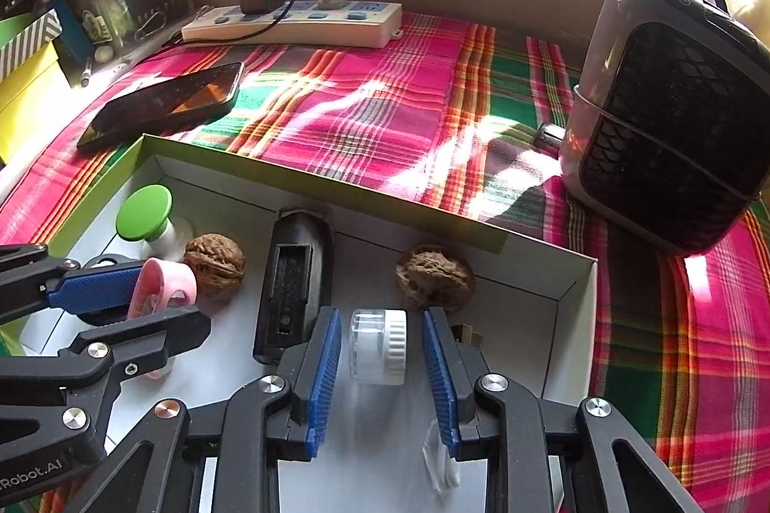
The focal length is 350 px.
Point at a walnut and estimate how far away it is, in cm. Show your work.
Pixel: (432, 275)
Endpoints: (396, 274), (475, 281)
Apparent size = √((475 - 396)² + (281 - 274)²) = 79 px
Real size ≈ 3.0 cm
Distance = focal length · real size / apparent size = 350 · 3.0 / 79 = 13.3 cm
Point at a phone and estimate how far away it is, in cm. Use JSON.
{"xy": [193, 99], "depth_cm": 23.3}
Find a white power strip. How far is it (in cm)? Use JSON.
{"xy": [363, 22], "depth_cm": 27.7}
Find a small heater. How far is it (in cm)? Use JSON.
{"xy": [668, 170], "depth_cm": 12.0}
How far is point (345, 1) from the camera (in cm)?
30.6
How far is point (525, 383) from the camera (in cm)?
12.0
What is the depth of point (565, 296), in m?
0.133
